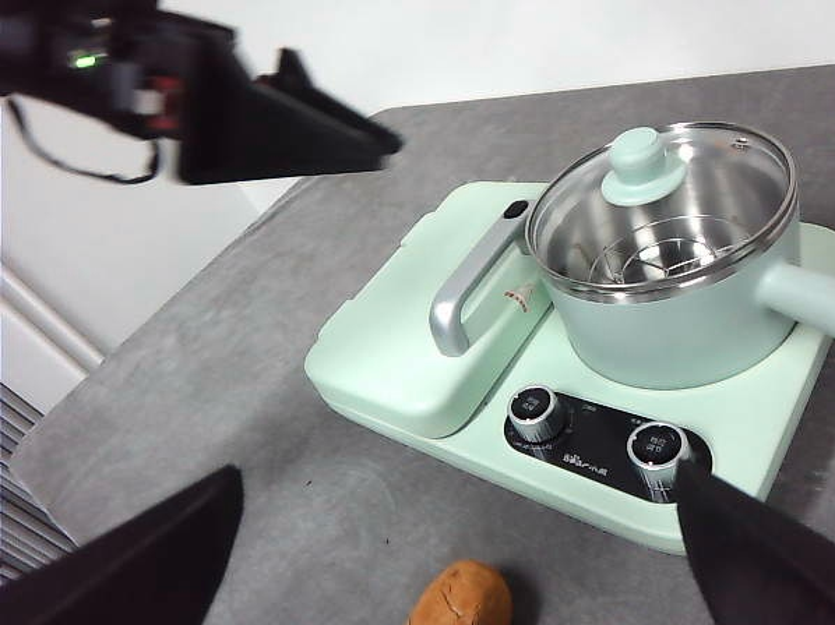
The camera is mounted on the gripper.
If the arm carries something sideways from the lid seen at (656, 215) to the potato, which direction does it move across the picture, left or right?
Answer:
left
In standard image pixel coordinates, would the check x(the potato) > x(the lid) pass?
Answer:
no
